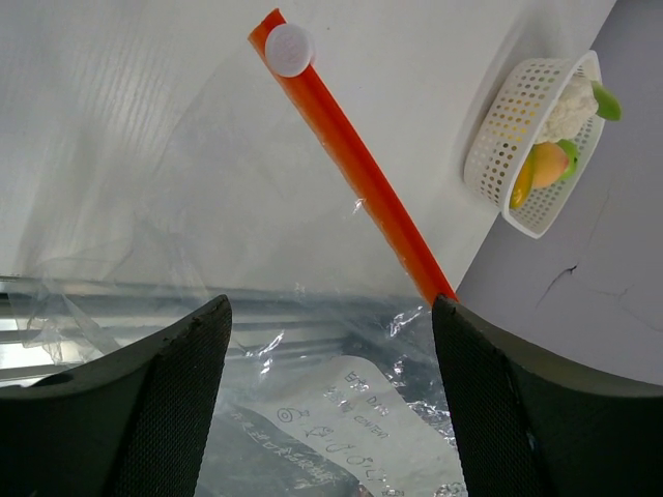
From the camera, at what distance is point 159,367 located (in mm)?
87

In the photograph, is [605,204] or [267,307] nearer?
[267,307]

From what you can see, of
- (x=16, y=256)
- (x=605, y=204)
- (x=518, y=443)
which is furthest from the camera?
(x=605, y=204)

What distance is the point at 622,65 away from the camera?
0.759 meters

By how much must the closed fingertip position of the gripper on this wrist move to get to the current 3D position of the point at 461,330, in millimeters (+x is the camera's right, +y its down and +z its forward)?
(38, 5, -33)

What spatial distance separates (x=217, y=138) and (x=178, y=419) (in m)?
0.231

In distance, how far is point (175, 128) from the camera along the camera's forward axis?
0.265 meters

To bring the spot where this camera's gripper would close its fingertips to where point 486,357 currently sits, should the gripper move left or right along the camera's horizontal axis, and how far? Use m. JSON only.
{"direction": "right", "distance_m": 0.038}

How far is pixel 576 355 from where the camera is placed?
762 mm

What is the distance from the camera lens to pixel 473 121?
0.548m

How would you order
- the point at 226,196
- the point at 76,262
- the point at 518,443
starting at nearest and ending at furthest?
the point at 518,443
the point at 76,262
the point at 226,196

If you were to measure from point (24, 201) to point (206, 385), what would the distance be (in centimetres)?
18.4

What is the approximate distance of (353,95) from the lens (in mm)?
365

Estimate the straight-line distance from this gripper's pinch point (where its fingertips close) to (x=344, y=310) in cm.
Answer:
39.7

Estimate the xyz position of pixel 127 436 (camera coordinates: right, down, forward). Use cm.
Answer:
(-3.9, 3.4, 7.5)

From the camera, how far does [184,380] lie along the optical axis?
10.2cm

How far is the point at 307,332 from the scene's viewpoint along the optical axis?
0.499 metres

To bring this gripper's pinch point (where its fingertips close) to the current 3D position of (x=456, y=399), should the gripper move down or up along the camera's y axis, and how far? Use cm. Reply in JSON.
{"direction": "down", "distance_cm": 2.7}

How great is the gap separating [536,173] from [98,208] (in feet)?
2.057

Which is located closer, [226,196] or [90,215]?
[90,215]

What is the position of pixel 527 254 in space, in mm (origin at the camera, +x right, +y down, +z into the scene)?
(395, 5, 826)

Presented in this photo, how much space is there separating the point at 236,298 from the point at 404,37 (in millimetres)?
291

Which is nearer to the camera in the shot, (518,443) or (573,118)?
(518,443)

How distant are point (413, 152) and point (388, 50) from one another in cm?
13.7

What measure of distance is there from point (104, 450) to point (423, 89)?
17.43 inches

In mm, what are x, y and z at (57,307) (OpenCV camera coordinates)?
(-186, 37, 268)

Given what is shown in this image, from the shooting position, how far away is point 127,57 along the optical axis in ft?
0.740
